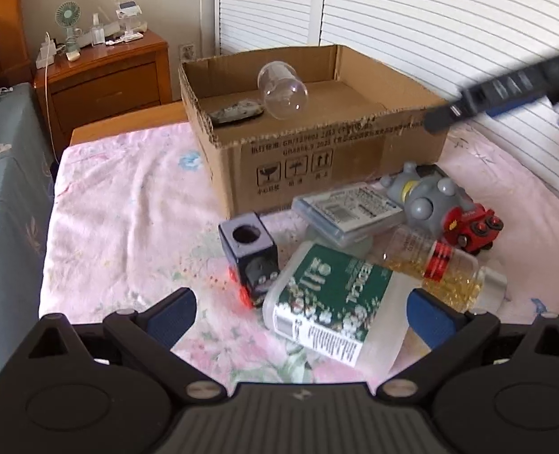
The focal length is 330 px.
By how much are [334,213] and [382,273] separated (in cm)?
6.2

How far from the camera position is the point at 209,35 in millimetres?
1358

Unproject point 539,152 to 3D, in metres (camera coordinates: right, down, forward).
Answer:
(0.454, -0.127, 0.443)

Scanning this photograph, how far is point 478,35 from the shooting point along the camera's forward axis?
0.444m

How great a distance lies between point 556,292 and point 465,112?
20.2 cm

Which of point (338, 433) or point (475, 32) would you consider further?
point (475, 32)

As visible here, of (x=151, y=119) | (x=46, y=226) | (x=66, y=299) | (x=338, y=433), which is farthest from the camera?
(x=46, y=226)

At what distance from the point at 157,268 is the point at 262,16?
42.69 inches

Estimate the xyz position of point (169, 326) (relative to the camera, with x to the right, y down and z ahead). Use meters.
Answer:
(-0.042, 0.038, 0.118)

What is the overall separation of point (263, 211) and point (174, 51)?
1.405 meters

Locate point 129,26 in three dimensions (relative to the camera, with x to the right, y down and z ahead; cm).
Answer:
(-59.1, -75.4, 101.5)

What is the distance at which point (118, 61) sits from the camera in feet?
2.935

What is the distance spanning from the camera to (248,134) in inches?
14.16

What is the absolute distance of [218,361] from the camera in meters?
0.201

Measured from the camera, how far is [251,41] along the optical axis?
3.730ft

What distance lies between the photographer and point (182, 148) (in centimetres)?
36.7

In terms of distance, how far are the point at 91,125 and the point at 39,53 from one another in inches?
36.69

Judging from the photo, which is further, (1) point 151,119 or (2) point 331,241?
(1) point 151,119

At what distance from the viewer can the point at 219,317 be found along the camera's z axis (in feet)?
0.735

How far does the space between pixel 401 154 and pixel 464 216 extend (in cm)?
9.4

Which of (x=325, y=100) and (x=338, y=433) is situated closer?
(x=338, y=433)

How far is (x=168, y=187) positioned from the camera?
1.048 ft

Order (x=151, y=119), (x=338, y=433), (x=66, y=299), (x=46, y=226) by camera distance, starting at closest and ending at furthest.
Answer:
(x=338, y=433) < (x=66, y=299) < (x=151, y=119) < (x=46, y=226)
